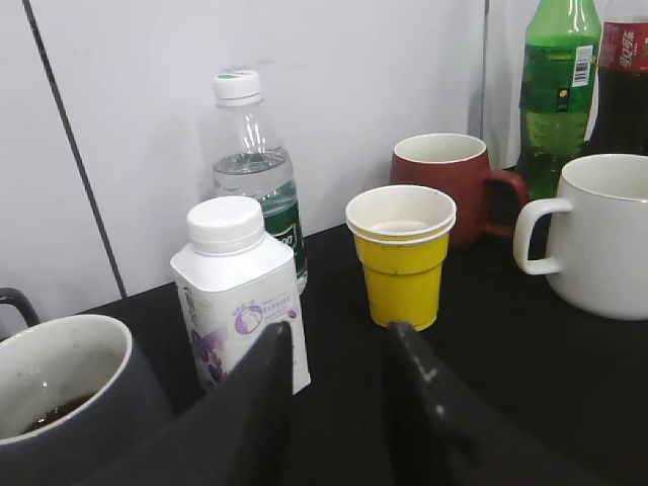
Quick one: depth of the point at (x=368, y=410) in meters? Round it.
0.28 m

which of the point at (x=462, y=236) and the point at (x=610, y=64) does the camera see from farther away
the point at (x=610, y=64)

the depth at the point at (x=603, y=383) in meters? Round it.
0.28 m

How far does the point at (x=456, y=313) lie from the point of view of this shot in meters? Round it.
0.35 m

Is the point at (x=372, y=304) in front of the point at (x=148, y=218), as seen from the camera? Return a boolean.
true

What's the straight distance from the point at (x=148, y=218) over to the point at (x=603, y=383) in meters? Round it.
0.33 m

